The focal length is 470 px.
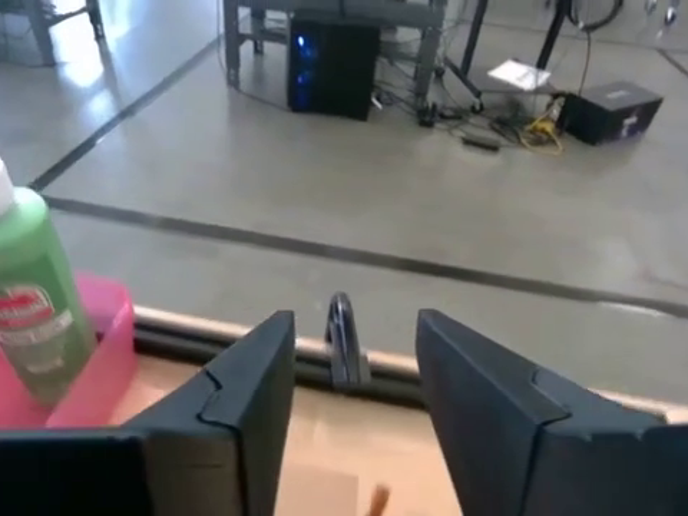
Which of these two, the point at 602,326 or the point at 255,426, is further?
the point at 602,326

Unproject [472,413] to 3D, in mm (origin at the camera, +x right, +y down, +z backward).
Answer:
(22, 27, -81)

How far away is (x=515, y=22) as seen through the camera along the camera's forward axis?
4197 millimetres

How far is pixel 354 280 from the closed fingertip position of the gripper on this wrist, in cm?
153.3

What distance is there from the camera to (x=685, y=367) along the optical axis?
1498 mm

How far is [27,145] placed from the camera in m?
2.084

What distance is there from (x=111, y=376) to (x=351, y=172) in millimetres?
1965

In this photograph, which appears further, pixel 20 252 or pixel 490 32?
pixel 490 32

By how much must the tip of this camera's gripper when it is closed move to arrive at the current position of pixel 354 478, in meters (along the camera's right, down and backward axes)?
(0.001, 0.115, -0.172)

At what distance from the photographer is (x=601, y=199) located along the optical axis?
7.265 feet

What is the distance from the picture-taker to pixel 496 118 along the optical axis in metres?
2.766

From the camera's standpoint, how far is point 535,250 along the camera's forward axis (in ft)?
6.171

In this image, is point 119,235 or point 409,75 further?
point 409,75

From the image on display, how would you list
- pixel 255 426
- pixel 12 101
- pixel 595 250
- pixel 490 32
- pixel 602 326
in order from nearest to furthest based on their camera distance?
pixel 255 426 → pixel 602 326 → pixel 595 250 → pixel 12 101 → pixel 490 32

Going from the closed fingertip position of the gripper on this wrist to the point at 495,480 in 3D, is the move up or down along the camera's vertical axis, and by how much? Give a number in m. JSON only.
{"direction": "down", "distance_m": 0.018}

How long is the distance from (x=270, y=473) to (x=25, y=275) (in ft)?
0.681

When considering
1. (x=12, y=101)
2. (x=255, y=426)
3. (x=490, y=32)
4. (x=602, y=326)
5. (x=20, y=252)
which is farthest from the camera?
(x=490, y=32)

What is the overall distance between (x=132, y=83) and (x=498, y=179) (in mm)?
2133

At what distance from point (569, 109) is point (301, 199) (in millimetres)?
1736

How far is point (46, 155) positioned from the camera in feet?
6.690

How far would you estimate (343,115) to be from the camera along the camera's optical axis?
2596 mm

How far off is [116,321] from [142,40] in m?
3.616

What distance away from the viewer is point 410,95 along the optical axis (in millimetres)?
2779

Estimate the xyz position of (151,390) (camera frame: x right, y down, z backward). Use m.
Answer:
(-0.130, 0.089, -0.308)

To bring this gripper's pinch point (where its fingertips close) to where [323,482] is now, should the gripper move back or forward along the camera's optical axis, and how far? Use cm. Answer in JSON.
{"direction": "forward", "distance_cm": 16.8}

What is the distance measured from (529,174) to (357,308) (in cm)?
131.7

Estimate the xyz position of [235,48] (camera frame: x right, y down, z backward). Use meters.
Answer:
(-0.647, -1.255, -2.736)
